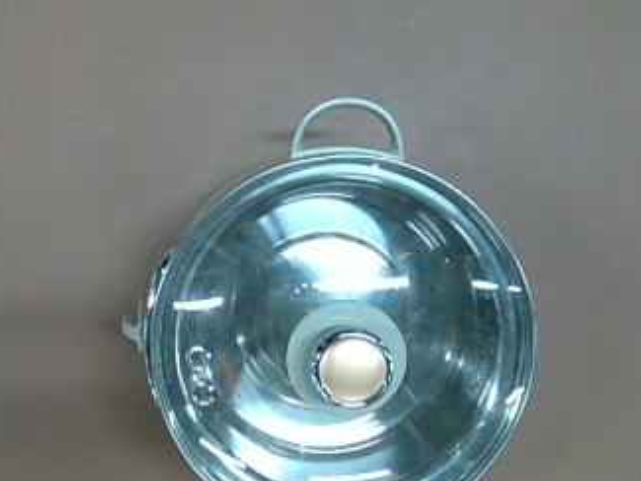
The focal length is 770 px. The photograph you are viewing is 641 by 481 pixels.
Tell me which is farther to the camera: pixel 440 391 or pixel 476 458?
pixel 440 391

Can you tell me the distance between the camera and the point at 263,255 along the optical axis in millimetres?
559

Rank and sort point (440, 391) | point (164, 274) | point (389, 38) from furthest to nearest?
point (389, 38) > point (440, 391) > point (164, 274)

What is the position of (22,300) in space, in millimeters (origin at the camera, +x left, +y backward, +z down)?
(237, -585, 48)

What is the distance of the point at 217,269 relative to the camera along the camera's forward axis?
20.46 inches

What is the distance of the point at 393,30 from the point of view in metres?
0.600

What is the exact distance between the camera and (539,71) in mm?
612

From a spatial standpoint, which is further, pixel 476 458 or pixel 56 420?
pixel 56 420

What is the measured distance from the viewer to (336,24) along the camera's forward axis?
0.596 m

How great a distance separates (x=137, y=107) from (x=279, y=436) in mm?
272

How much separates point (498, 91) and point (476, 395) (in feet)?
0.781

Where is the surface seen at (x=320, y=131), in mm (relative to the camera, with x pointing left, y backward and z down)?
(1, -597, -85)

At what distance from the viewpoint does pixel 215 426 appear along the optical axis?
0.497 metres

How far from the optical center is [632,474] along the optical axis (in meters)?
0.639

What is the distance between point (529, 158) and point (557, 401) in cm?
19.5

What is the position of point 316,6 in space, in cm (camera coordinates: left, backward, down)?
(0.4, -59.3, -18.0)

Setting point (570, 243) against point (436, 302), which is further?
point (570, 243)

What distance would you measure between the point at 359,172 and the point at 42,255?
0.269 meters

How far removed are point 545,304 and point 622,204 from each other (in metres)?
0.099

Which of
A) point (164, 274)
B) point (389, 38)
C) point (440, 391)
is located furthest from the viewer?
point (389, 38)

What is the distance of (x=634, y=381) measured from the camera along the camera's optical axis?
0.635 meters

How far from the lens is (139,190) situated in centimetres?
58.9

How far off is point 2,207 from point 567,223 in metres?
0.444
